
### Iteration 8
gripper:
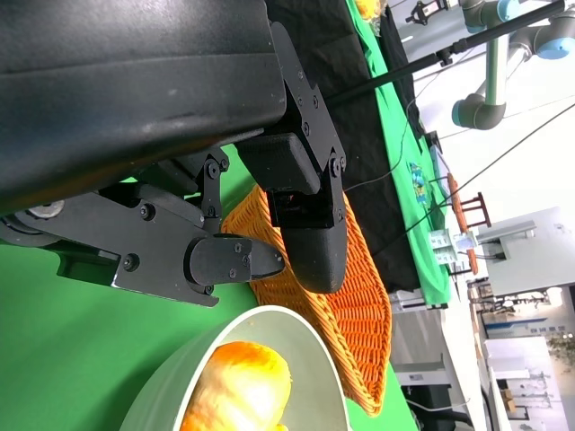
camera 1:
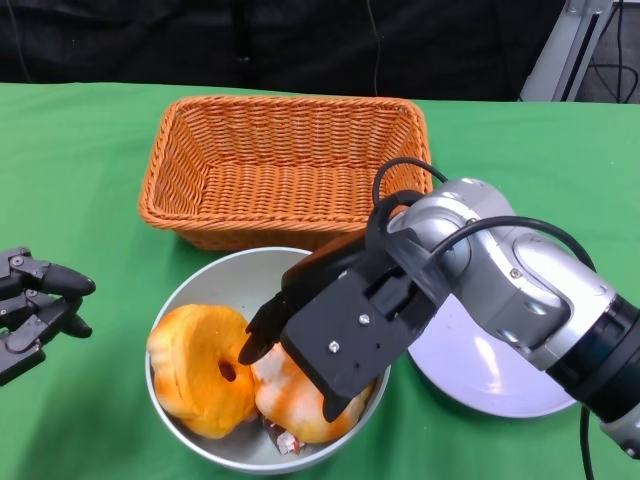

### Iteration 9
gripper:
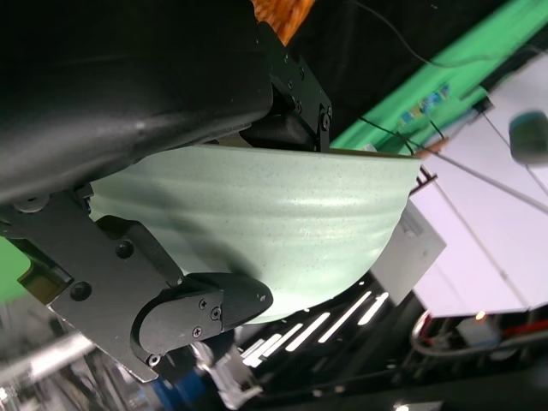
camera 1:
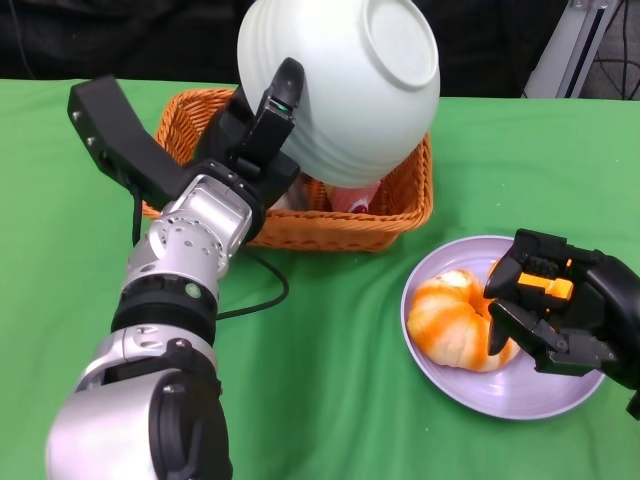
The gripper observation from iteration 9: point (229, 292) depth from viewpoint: 98 mm
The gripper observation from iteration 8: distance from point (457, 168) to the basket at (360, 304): 1771 mm
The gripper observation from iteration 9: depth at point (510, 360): 3880 mm
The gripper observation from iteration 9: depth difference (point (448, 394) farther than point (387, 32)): 3184 mm
